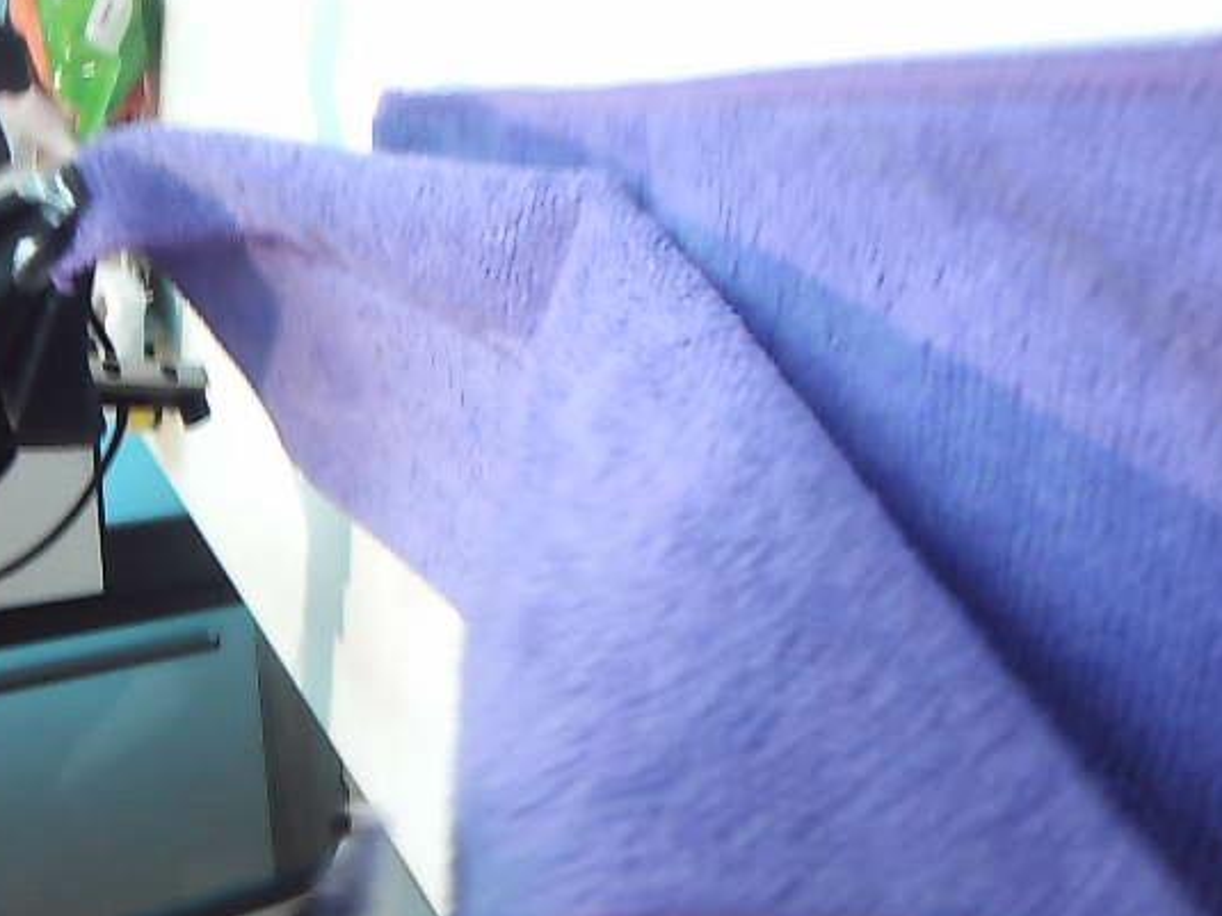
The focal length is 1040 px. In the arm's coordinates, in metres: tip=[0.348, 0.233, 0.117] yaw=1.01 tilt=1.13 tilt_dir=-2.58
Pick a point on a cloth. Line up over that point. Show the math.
Cloth: at (853, 560)
Where the gripper would land: (777, 753)
Error right in the picture ≈ -0.013 m, after correcting for the viewing angle (in raw pixels, the point is right of the landing spot)
Error up in the picture ≈ 0.015 m
Picture right, in the arm's axes = (cos(yaw), sin(yaw)) = (cos(1.01), sin(1.01)) = (0.532, 0.847)
Picture up, in the arm's axes = (-sin(yaw), cos(yaw)) = (-0.847, 0.532)
Move = error right * picture right + error up * picture up = -0.013 * (0.532, 0.847) + 0.015 * (-0.847, 0.532) = (-0.020, -0.003) m
New position = tip + move = (0.348, 0.233) + (-0.020, -0.003) = (0.328, 0.230) m
Distance to move = sqrt((-0.020)^2 + (-0.003)^2) = 0.02022 m
Lined up to begin with (within 0.02 m)? 0.02022 >= 0.02, so no
